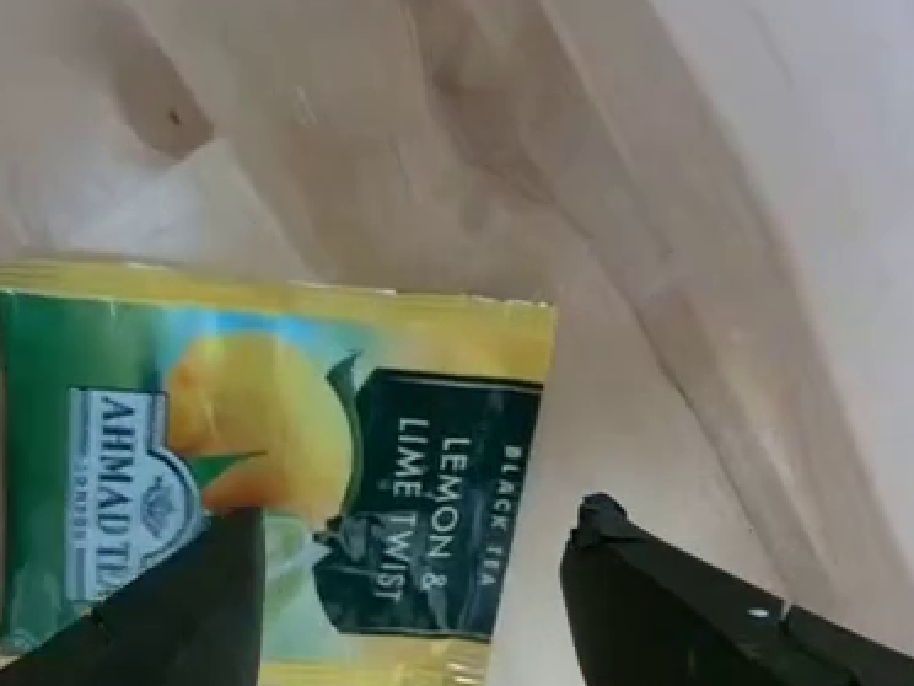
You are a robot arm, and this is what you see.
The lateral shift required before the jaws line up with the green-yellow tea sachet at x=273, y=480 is 2.2 centimeters to the left.
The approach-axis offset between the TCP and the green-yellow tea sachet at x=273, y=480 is 0.9 centimeters.
